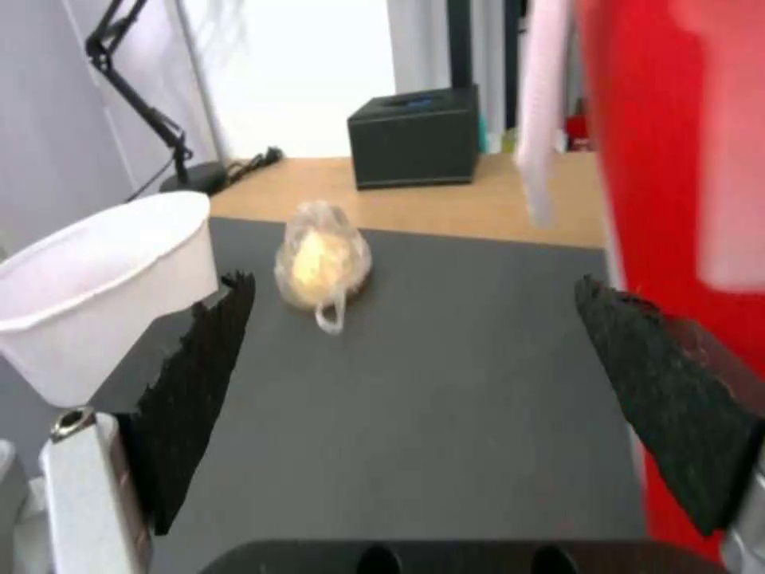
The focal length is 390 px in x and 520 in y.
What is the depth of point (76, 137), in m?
1.067
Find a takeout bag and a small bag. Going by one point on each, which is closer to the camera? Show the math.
Takeout bag: at (678, 160), depth ≈ 11.7 cm
Small bag: at (323, 259), depth ≈ 42.1 cm
Depths: 11.7 < 42.1
Closer: takeout bag
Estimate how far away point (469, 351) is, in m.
0.351
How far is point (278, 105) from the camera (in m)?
0.908
